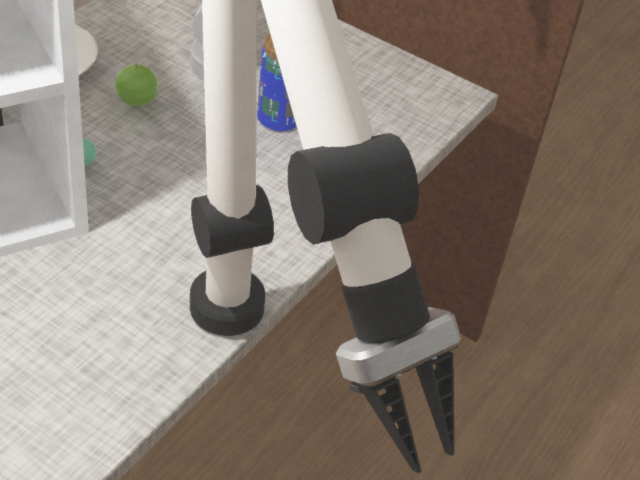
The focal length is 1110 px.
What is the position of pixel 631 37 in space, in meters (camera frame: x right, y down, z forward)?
(0.993, -0.646, 3.524)

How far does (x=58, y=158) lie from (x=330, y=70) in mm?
676

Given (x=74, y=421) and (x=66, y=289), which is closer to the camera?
(x=74, y=421)

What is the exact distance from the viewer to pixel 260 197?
4.181 feet

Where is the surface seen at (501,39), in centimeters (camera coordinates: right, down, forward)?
(33.5, -37.0, 204.2)

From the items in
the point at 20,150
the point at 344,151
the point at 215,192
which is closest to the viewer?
the point at 344,151

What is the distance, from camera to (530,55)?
6.643 ft

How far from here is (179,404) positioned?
129.1 centimetres

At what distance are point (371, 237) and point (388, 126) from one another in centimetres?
89.2

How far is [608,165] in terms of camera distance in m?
3.051

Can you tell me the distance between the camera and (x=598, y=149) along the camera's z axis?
10.162 ft

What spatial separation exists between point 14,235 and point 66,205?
0.080m

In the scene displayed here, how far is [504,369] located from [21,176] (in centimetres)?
133.7

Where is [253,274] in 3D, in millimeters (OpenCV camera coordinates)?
(-84, 44, 1403)

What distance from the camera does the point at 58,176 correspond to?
146.3 centimetres

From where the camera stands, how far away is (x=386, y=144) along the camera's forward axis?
0.831m

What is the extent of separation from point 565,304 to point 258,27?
1.178 metres

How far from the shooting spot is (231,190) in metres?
1.234

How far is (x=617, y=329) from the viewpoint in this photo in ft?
8.582

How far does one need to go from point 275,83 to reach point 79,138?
1.143 ft

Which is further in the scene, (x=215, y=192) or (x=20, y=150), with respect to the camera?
(x=20, y=150)

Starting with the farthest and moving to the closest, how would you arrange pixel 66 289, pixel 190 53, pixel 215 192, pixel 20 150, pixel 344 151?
1. pixel 190 53
2. pixel 20 150
3. pixel 66 289
4. pixel 215 192
5. pixel 344 151
